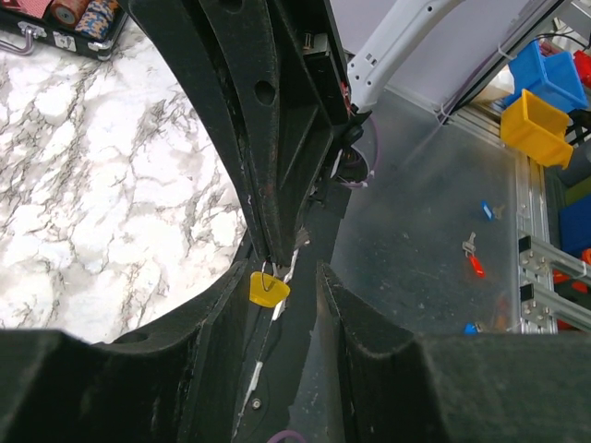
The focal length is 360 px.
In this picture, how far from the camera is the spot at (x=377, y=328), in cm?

8.3 cm

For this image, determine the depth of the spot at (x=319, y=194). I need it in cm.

61.8 cm

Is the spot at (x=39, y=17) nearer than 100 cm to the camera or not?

Yep

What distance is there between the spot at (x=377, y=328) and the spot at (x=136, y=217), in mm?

483 mm

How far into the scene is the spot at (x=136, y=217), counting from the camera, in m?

0.499 m

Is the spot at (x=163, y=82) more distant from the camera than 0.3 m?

Yep

